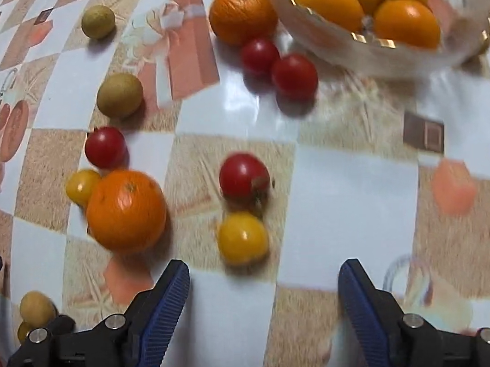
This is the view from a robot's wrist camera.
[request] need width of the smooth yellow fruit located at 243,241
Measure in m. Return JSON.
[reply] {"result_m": 0.022}
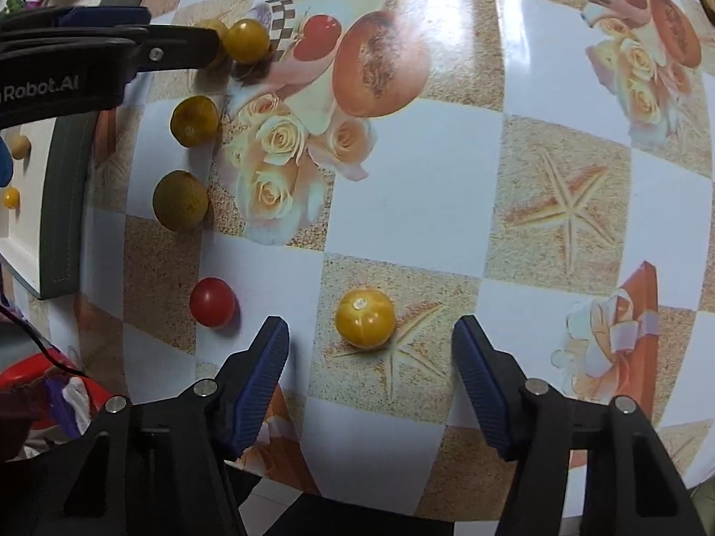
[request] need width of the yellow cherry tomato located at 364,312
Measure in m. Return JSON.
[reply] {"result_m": 0.023}
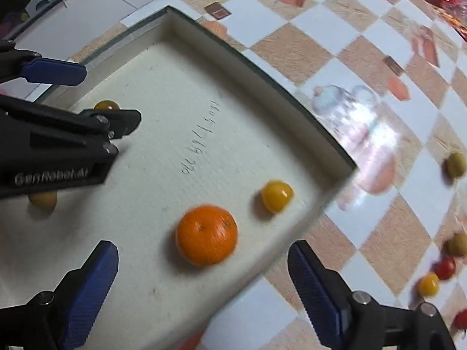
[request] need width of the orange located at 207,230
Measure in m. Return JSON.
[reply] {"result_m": 0.039}
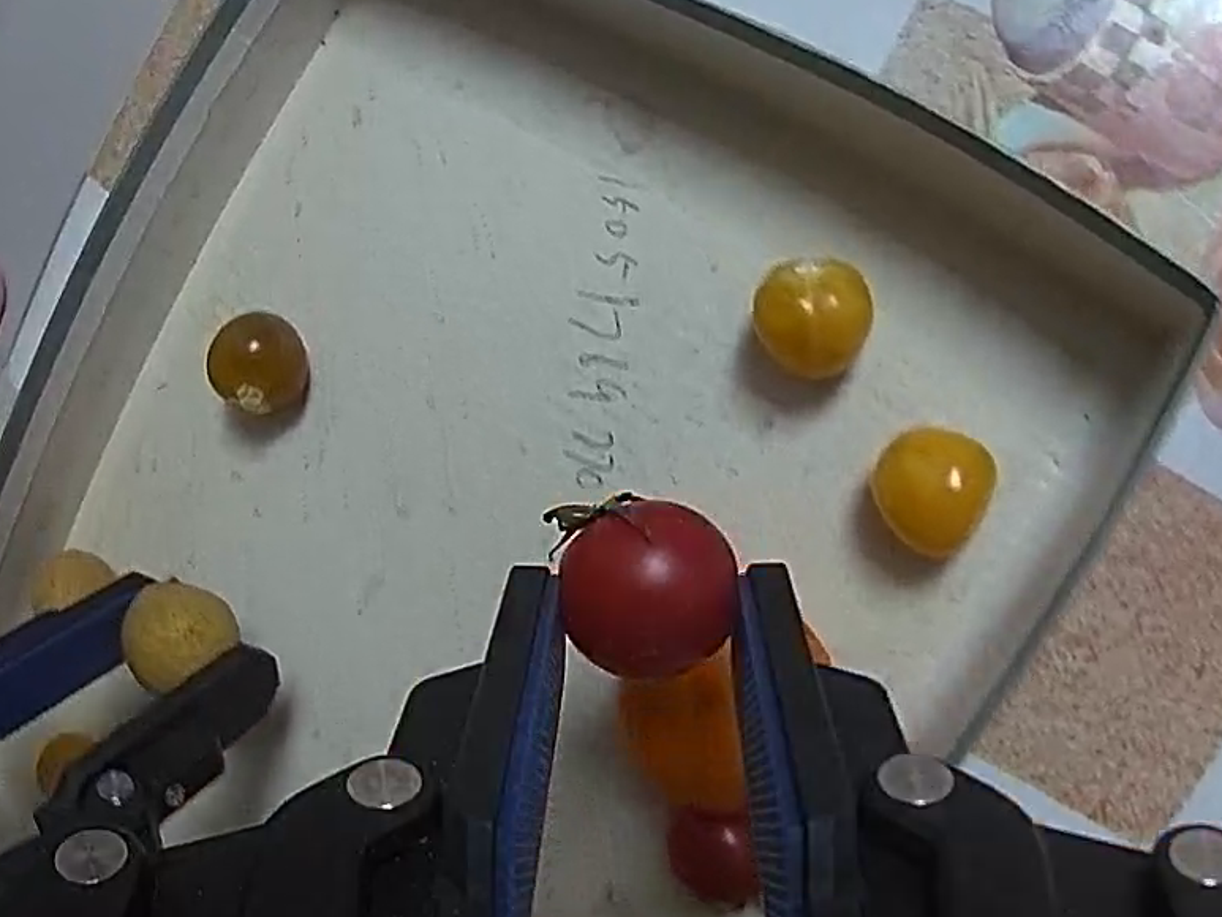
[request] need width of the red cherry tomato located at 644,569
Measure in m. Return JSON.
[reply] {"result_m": 0.022}
